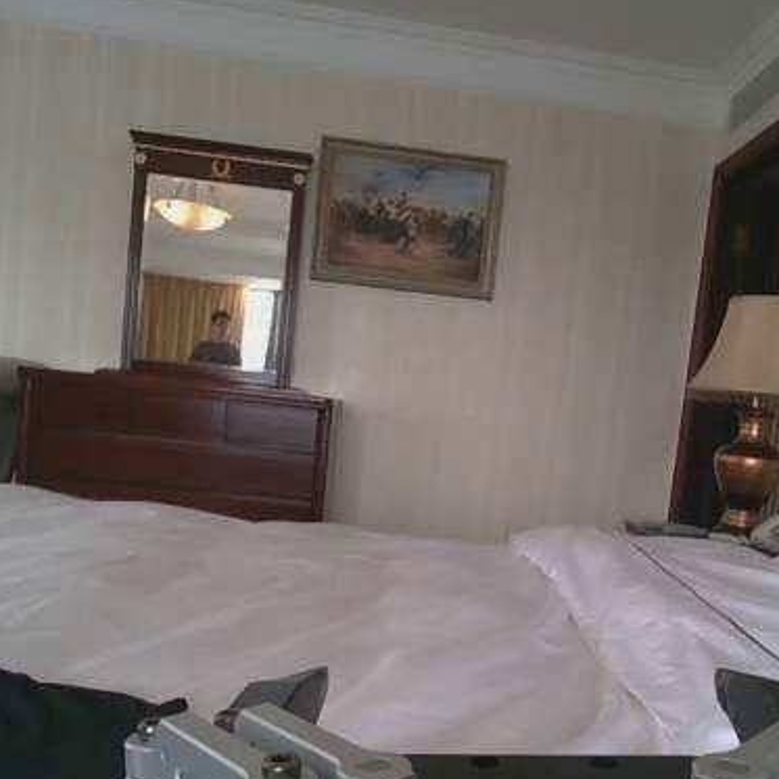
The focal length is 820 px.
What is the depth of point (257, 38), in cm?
344.8
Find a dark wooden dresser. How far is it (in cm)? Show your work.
Position in the image: (205, 439)
Opposite edges: (21, 425), (326, 453)
Span in the image = √((326 − 21)² + (453 − 425)²) = 306 px
Physical span ≈ 114.7 cm
Distance = focal length × physical span / span in the image = 820 × 114.7 / 306 = 307.4 cm
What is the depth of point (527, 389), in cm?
375.1
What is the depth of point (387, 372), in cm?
367.3
